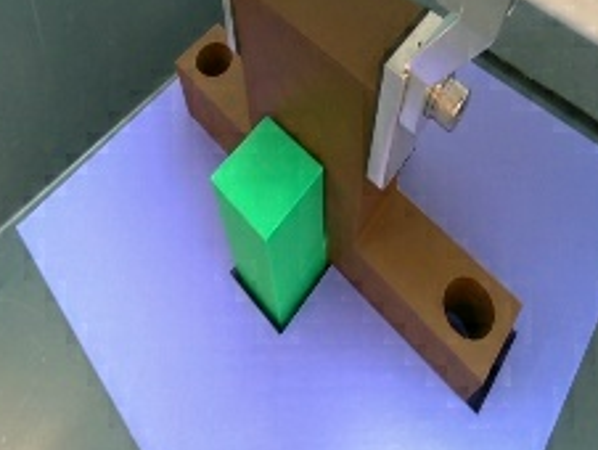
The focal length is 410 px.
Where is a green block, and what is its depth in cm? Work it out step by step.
Position in the image: (268, 191)
Edge pixels: (229, 235), (321, 210)
Span in pixels = √((321 - 229)² + (235 - 210)²) = 95 px
Actual span ≈ 3.7 cm
Depth = focal length × actual span / span in pixels = 410 × 3.7 / 95 = 16.0 cm
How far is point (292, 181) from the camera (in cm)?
14.9
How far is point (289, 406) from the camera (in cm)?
16.5
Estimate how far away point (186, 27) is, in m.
0.330
